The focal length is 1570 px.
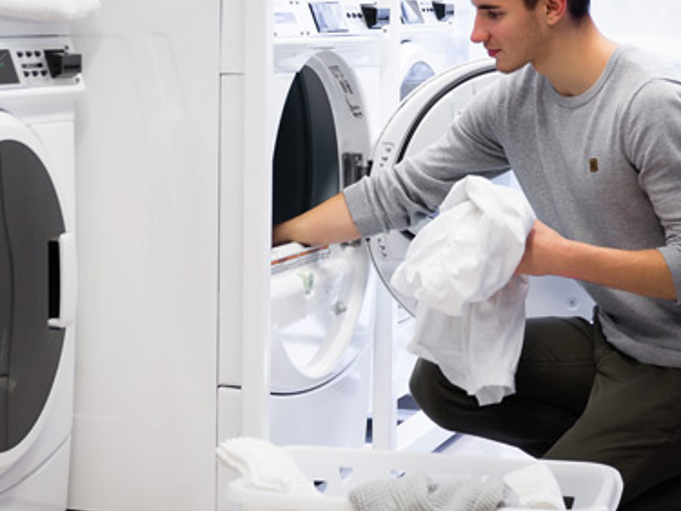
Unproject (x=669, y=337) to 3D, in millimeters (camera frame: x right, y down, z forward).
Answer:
(554, 138, 2709)

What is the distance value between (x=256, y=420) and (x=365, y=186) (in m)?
0.50

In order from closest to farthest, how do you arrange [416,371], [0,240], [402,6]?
[0,240] → [416,371] → [402,6]

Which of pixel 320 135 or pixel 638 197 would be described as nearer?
pixel 638 197

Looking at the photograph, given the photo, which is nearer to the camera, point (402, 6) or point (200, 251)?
point (200, 251)

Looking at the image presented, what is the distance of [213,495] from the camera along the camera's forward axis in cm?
284

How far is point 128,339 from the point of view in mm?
2847

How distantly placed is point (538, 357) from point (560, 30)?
60 cm

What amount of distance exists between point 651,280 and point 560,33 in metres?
0.45

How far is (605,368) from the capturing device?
110 inches

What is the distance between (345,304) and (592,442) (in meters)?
0.74

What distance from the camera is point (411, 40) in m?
3.68

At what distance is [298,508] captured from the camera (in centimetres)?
236

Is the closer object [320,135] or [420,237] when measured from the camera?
[420,237]

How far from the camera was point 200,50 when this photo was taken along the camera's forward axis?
2.73 meters

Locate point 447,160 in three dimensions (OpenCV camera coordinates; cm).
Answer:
(20, -18, 294)

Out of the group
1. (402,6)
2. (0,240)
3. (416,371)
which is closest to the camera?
(0,240)

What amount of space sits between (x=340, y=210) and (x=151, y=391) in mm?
489

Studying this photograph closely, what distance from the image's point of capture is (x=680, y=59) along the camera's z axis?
433 centimetres

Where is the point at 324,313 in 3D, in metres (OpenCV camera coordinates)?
(-0.03, 0.12, 3.17)

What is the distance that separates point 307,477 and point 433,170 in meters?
0.64

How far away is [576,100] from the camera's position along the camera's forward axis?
2.70 meters

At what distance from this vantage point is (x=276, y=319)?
2.92 meters
